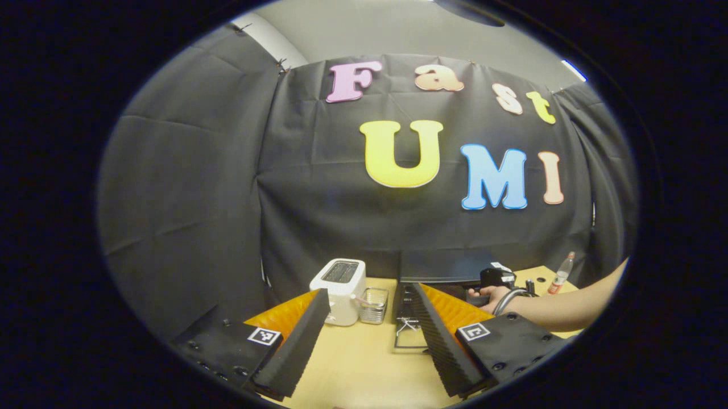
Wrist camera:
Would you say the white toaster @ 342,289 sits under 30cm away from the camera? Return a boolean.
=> False
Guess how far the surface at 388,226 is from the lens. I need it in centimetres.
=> 74.5cm.
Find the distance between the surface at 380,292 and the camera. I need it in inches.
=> 22.4in.
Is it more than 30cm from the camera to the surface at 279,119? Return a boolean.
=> True
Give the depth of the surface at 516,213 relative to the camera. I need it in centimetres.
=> 63.0cm.
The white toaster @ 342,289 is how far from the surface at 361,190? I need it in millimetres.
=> 453mm.
